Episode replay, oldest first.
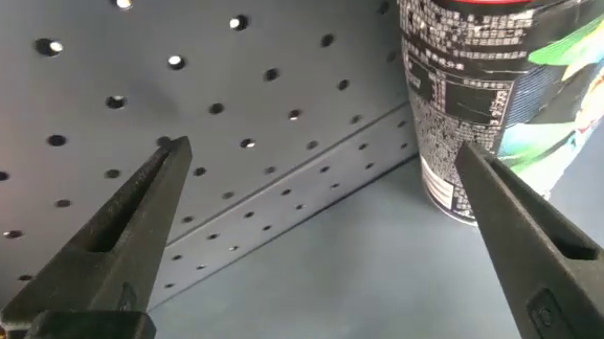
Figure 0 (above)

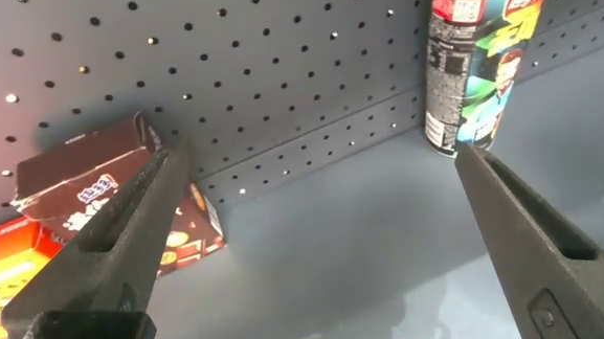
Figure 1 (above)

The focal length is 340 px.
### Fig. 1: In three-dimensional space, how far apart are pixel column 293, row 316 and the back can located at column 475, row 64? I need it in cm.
Close to 24.9 cm.

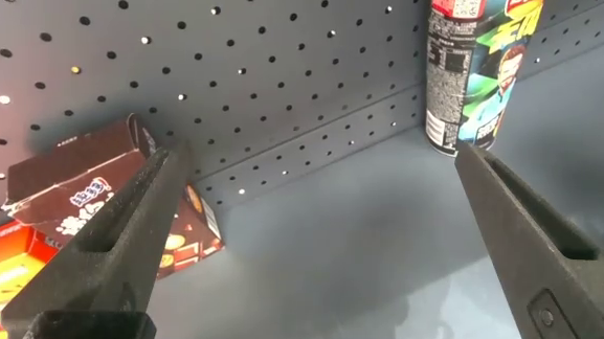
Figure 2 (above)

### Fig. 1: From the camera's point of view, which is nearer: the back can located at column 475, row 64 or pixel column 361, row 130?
Looks like the back can located at column 475, row 64.

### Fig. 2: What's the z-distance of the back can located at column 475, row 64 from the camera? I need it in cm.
It's roughly 25.9 cm from the lens.

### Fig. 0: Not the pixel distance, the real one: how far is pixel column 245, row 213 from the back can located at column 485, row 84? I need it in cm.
Approximately 13.9 cm.

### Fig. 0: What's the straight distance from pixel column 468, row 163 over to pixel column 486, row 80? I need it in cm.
3.2 cm or so.

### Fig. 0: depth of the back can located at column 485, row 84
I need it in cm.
The depth is 10.0 cm.

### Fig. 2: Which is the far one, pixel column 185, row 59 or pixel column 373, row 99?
Pixel column 373, row 99 is further.

